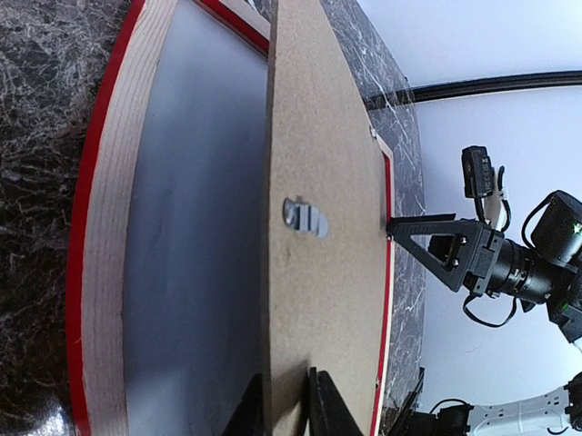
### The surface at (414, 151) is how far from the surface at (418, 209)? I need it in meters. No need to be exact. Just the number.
0.12

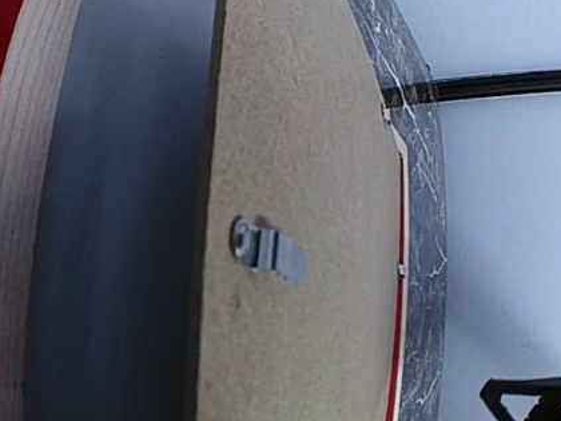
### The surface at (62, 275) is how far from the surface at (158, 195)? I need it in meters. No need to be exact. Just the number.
0.05

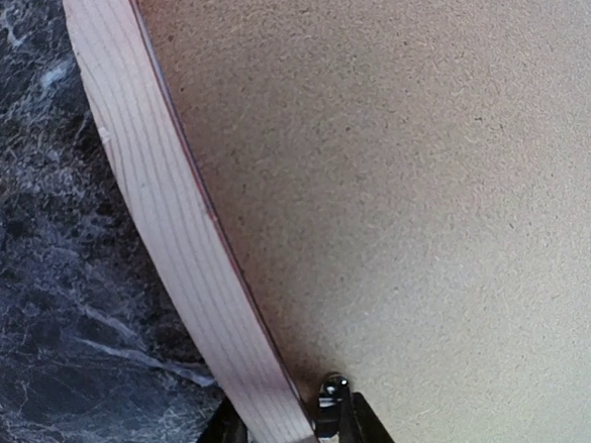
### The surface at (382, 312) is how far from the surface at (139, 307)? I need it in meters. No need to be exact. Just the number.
0.07

